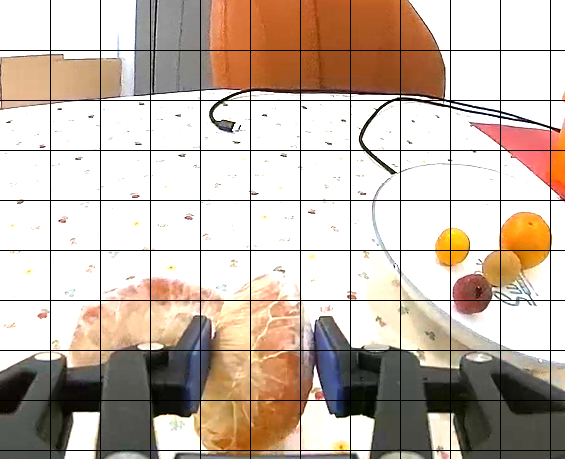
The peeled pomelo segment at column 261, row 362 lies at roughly 4.8 inches from the camera.
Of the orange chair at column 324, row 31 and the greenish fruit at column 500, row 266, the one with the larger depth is the orange chair.
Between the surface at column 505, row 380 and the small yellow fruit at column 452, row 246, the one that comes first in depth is the surface at column 505, row 380.
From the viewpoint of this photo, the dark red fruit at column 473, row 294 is 10.3 inches away.
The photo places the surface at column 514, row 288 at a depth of 11.8 inches.
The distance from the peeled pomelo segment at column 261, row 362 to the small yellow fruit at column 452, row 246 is 8.5 inches.
